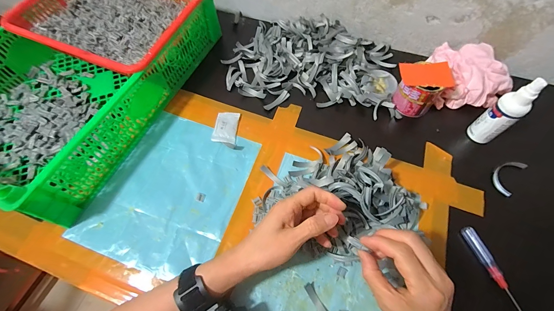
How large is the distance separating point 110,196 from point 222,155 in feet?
0.603

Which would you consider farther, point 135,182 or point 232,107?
point 232,107

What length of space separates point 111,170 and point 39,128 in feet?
0.445

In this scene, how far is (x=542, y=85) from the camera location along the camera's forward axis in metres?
0.353

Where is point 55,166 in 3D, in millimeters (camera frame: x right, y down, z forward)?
(-279, 14, 338)

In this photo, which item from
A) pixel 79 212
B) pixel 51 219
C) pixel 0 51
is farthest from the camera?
pixel 0 51

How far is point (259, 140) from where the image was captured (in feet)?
1.524

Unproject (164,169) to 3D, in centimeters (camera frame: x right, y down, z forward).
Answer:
(-18.5, 2.4, 44.0)

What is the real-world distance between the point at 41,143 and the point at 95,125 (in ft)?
0.479

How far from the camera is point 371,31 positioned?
55.2 centimetres

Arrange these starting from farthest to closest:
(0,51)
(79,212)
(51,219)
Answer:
(0,51)
(79,212)
(51,219)

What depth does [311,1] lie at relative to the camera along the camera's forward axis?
549 millimetres

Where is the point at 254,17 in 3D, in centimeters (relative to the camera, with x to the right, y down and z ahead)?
(-5.2, -32.3, 62.9)

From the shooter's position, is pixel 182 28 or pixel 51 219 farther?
pixel 182 28

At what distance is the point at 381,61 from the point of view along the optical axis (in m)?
0.549

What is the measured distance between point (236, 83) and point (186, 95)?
3.88 inches

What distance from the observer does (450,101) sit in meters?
0.484

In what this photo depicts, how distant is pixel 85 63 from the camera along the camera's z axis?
0.533 m

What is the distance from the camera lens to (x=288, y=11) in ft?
1.909

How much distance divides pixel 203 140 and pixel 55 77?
323 mm

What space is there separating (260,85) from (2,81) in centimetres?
46.2

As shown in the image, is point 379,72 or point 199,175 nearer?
point 199,175

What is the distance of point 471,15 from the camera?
46.8 cm
